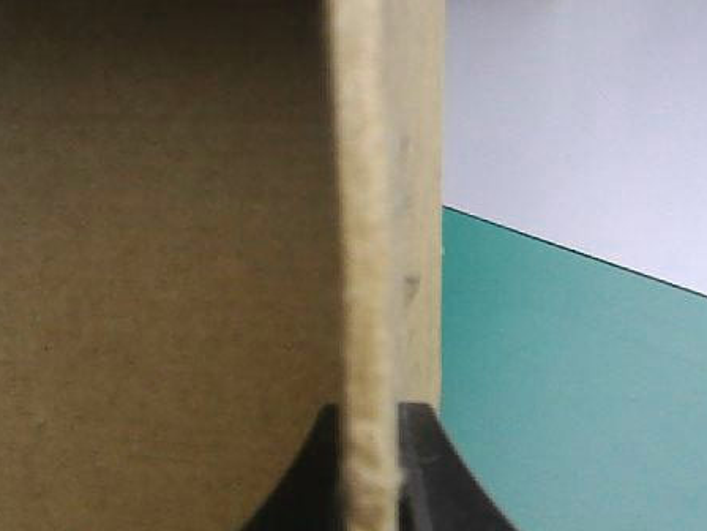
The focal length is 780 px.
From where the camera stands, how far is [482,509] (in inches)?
3.46

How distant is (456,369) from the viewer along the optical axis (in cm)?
51.1

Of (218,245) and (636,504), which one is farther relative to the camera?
(636,504)

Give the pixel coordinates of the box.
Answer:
(84,229)

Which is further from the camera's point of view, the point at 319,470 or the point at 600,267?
the point at 600,267

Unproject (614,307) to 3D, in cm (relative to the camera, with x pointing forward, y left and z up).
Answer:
(52.2, -17.5, -2.8)

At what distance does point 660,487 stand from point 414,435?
15.70 inches

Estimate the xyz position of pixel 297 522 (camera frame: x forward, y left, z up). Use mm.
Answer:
(84, 6, -27)

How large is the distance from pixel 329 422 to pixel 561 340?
1.401 ft

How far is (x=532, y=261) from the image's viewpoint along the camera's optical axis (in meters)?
0.55

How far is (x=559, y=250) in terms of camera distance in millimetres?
552

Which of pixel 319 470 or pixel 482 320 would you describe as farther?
pixel 482 320

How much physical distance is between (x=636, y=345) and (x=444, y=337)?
4.88 inches

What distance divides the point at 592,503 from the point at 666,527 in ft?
0.13

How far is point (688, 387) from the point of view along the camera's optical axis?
48.3cm

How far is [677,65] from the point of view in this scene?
1644mm

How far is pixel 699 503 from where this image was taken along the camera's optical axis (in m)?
0.44

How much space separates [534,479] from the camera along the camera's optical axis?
1.520ft
